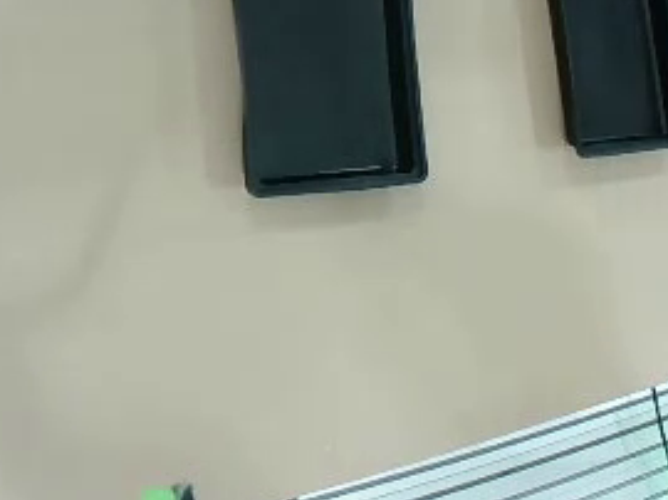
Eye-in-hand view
> Check if the spot at pixel x=451, y=486 is closer to camera than the spot at pixel x=369, y=219. (yes/no)
No
> I need the actual distance from the spot at pixel x=317, y=43 to the spot at pixel x=533, y=8, not the on-screen one. Use millimetres. A rough figure will do.
Around 200 mm.
> For this image, determine the depth of the spot at pixel x=592, y=481. Use millimetres. A rough figure will do.
914 mm from the camera.
> Estimate the camera's range to the spot at pixel x=533, y=8. Use millimetres. A rough figure will do.
That's 724 mm.
> depth of the spot at pixel x=38, y=303
Use millimetres. A rough figure will do.
Roughly 582 mm from the viewpoint.
